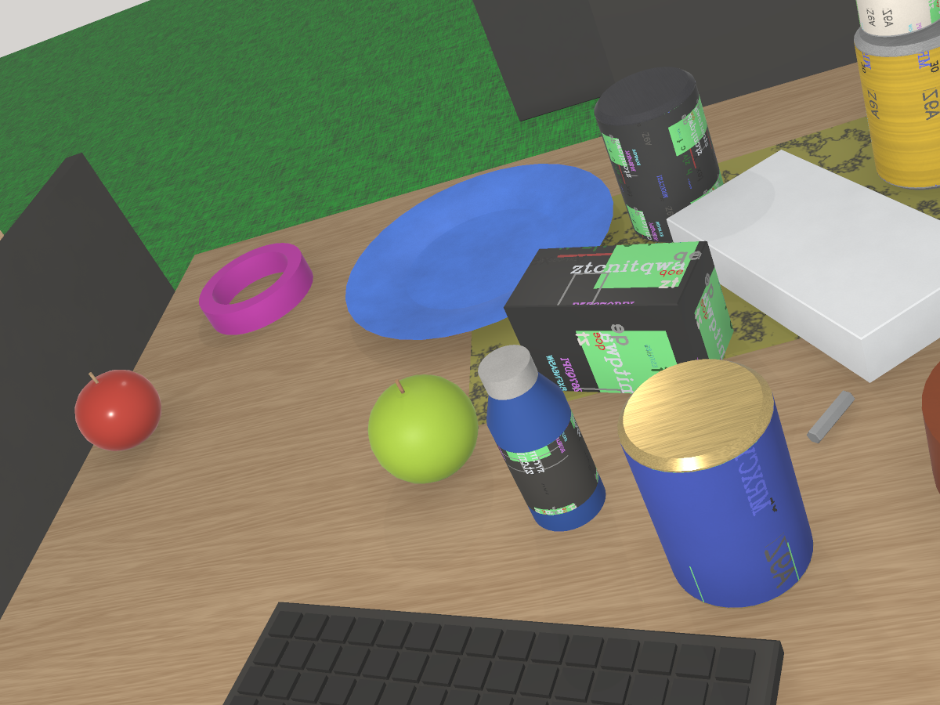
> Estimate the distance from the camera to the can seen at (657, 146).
Close to 74.3 cm.
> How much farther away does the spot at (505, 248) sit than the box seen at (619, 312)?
It's 23.3 cm farther away.
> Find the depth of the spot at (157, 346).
Somewhere near 98.3 cm.
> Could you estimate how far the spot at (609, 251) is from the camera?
Roughly 68.2 cm from the viewpoint.
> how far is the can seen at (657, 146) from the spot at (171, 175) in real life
Roughly 287.4 cm.
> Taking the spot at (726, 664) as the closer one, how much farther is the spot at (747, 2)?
That's about 151.8 cm.
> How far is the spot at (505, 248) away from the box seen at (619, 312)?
They're about 24.8 cm apart.
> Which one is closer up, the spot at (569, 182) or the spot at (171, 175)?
The spot at (569, 182) is nearer.
